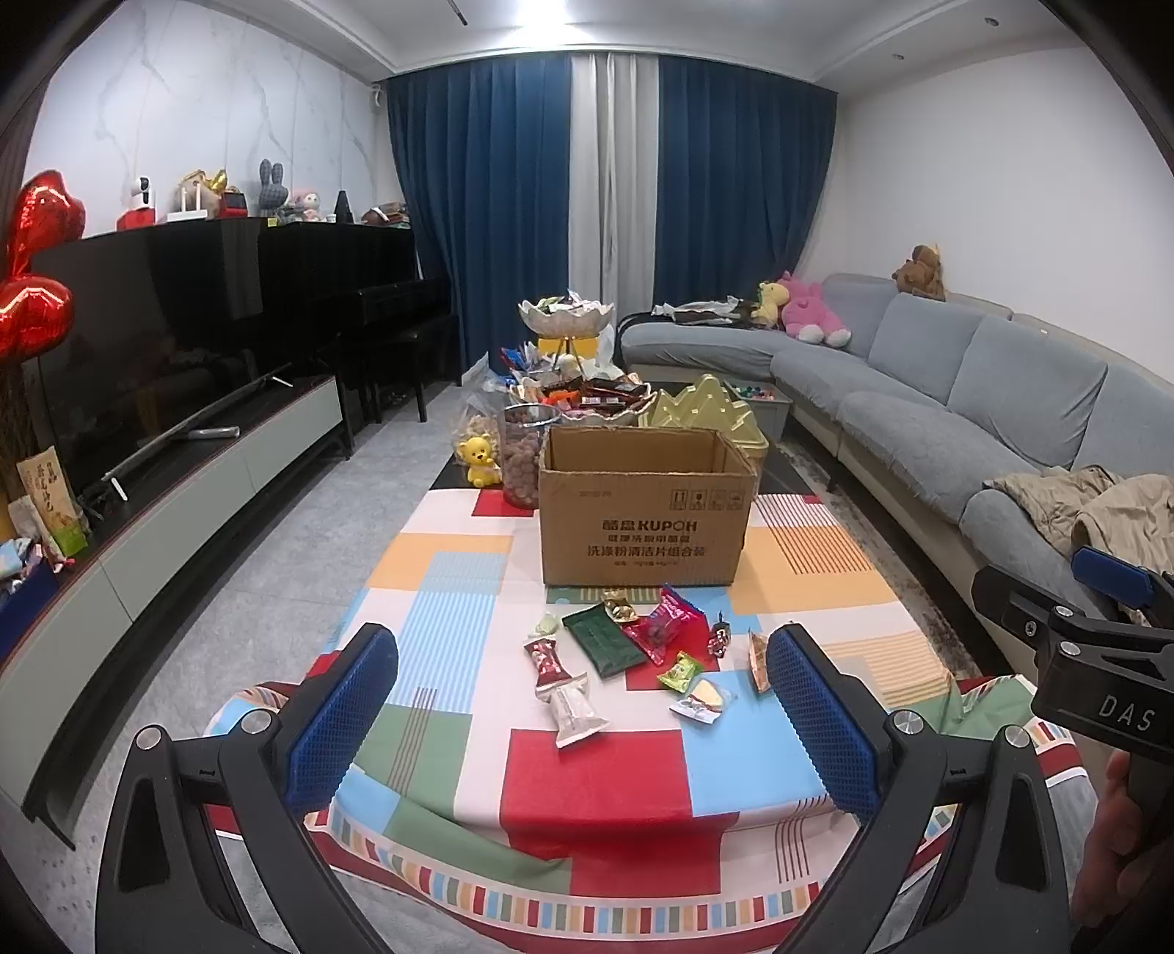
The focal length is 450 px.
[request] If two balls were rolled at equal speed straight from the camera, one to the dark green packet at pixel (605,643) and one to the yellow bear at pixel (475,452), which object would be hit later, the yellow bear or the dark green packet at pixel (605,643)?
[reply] the yellow bear
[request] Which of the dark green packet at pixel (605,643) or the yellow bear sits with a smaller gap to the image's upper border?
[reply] the yellow bear
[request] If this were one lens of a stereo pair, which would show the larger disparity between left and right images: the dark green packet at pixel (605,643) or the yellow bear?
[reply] the dark green packet
